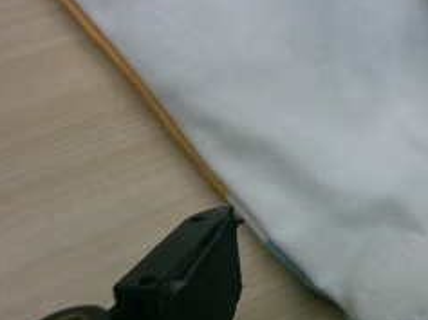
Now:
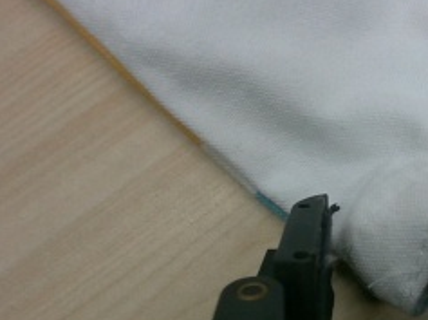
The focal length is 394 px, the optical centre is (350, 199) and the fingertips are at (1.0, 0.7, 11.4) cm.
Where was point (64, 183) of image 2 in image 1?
[75, 208]
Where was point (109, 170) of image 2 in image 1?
[121, 204]
